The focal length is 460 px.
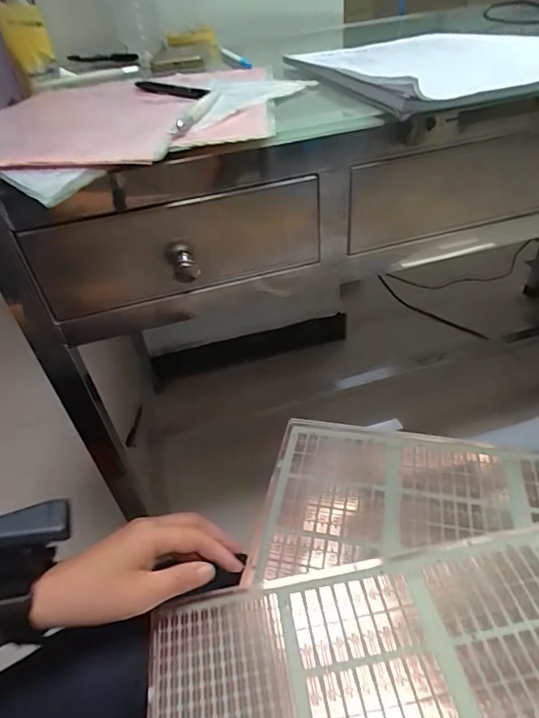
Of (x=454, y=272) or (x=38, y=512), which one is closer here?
(x=38, y=512)

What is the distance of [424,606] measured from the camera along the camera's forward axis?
360 millimetres

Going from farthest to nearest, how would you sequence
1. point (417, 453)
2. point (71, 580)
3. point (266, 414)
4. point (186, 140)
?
point (266, 414)
point (417, 453)
point (186, 140)
point (71, 580)

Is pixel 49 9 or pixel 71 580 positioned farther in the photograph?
pixel 49 9

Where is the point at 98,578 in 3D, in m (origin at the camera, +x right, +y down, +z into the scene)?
(-0.118, 0.152, 0.319)

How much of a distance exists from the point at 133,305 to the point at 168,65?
1.220ft

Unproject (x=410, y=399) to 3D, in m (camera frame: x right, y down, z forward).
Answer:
(0.348, 0.101, 1.139)

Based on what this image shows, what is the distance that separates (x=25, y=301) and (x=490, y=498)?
1.465 ft

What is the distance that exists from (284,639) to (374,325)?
45.28 inches

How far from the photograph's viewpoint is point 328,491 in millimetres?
448

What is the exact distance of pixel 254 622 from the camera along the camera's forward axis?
0.361 m

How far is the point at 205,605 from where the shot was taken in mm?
374

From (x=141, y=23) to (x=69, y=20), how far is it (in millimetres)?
114

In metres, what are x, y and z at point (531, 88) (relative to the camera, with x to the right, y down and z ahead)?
(0.220, -0.228, 0.388)

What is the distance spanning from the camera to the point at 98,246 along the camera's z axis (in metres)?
0.404

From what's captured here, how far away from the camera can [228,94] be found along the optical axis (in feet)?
1.471

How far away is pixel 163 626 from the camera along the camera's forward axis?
1.194 ft

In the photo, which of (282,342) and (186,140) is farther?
(282,342)

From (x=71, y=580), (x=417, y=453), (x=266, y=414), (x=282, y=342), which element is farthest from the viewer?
(x=282, y=342)

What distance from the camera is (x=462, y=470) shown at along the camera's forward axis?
1.467 feet

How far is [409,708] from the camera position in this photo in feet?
1.015

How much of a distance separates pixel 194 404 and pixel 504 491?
0.834 meters

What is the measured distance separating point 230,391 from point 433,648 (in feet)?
2.822
